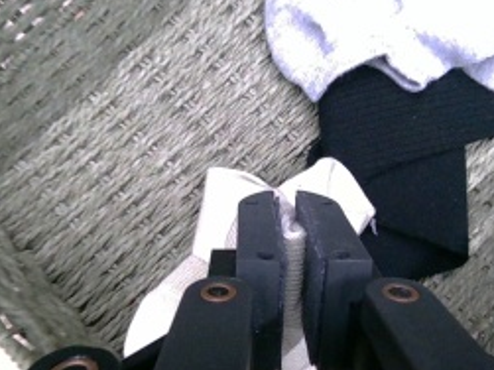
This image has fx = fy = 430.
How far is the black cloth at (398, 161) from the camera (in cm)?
19.9
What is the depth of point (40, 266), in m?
0.207
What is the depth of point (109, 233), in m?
0.210
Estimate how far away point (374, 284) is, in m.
0.080
